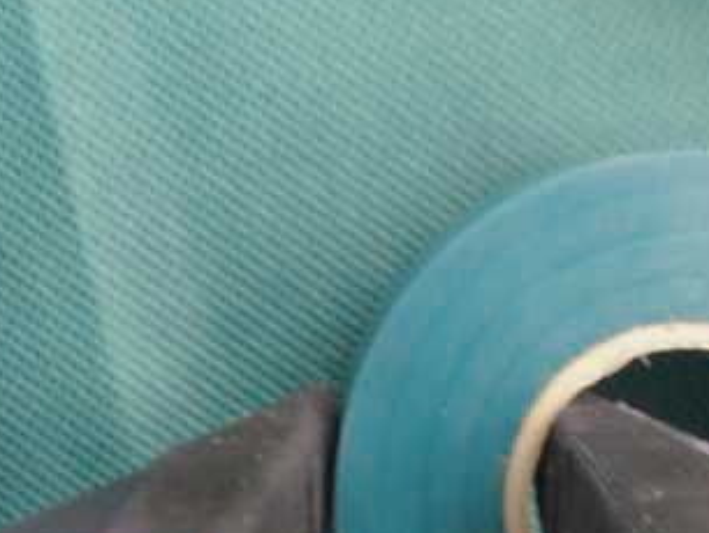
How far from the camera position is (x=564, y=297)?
14.8cm

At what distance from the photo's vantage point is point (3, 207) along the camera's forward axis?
17.8cm

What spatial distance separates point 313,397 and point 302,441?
0.017 meters

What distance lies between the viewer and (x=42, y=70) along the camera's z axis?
7.06 inches

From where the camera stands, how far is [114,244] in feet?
0.585

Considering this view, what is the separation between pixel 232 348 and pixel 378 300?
0.061 ft

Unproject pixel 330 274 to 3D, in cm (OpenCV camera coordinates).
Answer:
(-0.3, 0.1, 17.9)

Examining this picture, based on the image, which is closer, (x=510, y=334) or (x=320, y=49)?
(x=510, y=334)

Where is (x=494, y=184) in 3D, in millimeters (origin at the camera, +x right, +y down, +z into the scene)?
(17, -10, 180)

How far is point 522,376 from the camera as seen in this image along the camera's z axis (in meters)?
0.148

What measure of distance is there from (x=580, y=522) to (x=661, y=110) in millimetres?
68

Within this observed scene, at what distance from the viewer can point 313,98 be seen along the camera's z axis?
0.590 feet

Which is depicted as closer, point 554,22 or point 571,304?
point 571,304

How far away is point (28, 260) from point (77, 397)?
0.057ft

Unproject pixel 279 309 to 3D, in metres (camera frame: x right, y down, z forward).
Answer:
(-0.009, 0.005, 0.178)

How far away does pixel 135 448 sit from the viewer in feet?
0.581

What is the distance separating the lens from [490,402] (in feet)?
0.484

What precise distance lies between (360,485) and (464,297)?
0.071 ft

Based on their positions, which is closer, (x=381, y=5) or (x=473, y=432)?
(x=473, y=432)

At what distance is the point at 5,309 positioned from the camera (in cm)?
17.8
